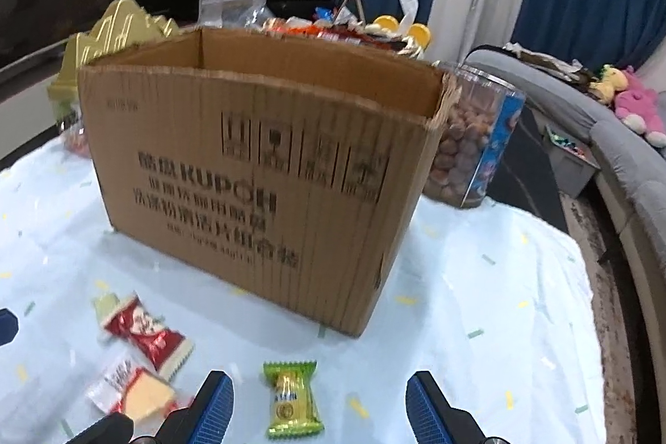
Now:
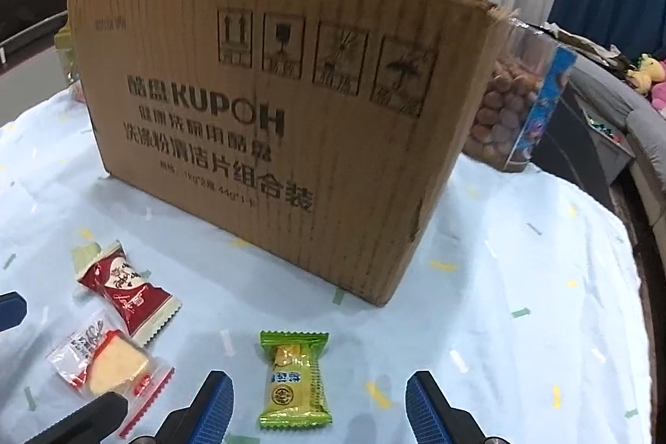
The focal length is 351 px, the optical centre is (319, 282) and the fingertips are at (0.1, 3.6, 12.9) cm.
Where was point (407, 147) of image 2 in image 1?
[369, 224]
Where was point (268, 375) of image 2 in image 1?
[272, 396]
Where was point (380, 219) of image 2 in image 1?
[351, 274]
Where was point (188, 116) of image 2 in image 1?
[195, 191]
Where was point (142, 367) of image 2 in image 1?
[169, 397]
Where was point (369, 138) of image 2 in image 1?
[341, 217]
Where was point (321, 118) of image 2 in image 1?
[304, 202]
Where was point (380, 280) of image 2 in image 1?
[354, 318]
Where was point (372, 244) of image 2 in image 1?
[346, 292]
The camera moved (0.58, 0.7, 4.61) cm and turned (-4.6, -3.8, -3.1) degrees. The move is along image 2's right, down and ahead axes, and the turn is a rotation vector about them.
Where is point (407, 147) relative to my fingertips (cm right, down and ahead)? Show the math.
In image 1: (369, 224)
Lens distortion: too large to triangulate
Depth by eye ≈ 10.9 cm
Right of the camera ≈ 3.0 cm
Down from the camera ≈ -4.5 cm
From the fingertips = (right, down, depth) − fingertips = (3.0, -4.5, 10.9) − (0.1, 3.6, 12.9) = (2.9, -8.1, -2.0) cm
Between the fingers? no
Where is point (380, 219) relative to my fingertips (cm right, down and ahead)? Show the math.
In image 1: (351, 274)
Lens distortion: small
Without the rotation = (351, 274) rotated by (4.6, 3.8, 3.1) degrees = (376, 248)
Shift in y = 248 − 219 = 29 px
Pixels from centre = 248 − 282 = -34 px
Depth = (focal length × move down − pixels from centre × move ahead) ÷ shift = (351 × 0.7 − (-34) × 4.61) ÷ 29 = (245.7 − (-156.74)) ÷ 29 = 402.44 ÷ 29 = 13.9 cm
Right of the camera = (x − centre x) × depth ÷ focal length = (380 − 319) × 13.9 ÷ 351 = 2.4 cm
Down from the camera = (y − centre y) × depth ÷ focal length = (219 − 282) × 13.9 ÷ 351 = -2.5 cm
From the fingertips = (right, down, depth) − fingertips = (2.4, -2.5, 13.9) − (0.1, 3.6, 12.9) = (2.3, -6.1, 1.0) cm
Between the fingers? no
